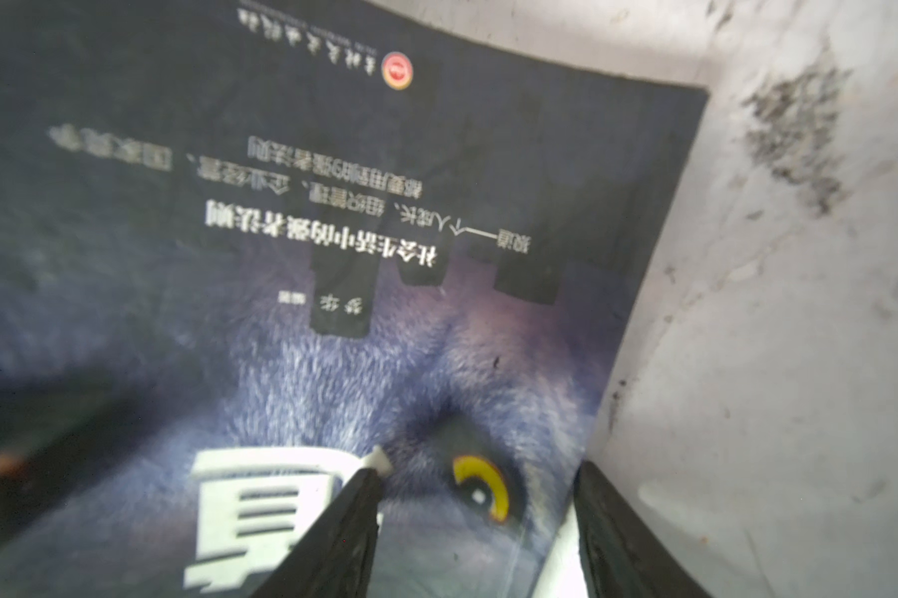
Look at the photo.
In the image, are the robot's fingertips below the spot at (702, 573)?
No.
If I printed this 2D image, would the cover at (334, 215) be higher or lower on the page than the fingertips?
Higher.
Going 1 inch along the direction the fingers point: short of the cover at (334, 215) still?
No.
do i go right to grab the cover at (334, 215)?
No.
